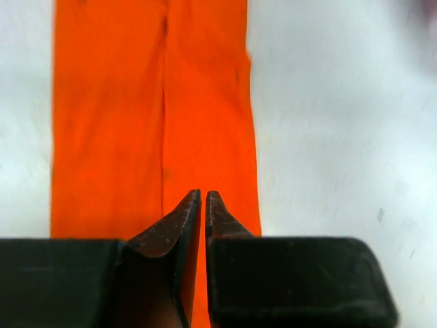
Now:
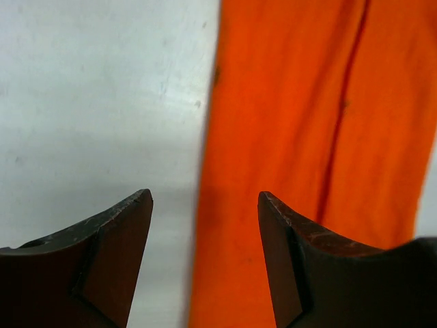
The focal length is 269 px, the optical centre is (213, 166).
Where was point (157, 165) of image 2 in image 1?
out of view
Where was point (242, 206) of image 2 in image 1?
hidden
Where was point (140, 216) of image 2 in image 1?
on the gripper
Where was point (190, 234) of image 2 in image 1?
hidden
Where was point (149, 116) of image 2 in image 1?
out of view
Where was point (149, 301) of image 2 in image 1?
out of view
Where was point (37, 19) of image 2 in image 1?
out of view
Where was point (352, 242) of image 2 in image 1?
on the gripper
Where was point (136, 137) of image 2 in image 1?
out of view
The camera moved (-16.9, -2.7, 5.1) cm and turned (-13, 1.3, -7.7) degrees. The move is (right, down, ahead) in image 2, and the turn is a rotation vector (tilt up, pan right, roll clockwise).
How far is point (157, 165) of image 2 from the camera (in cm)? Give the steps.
Match in image 1: out of view, so can't triangulate
Estimated depth ≈ 19.0 cm
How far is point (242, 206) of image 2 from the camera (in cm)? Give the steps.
Match in image 1: hidden, so can't triangulate
Estimated depth ≈ 20.4 cm
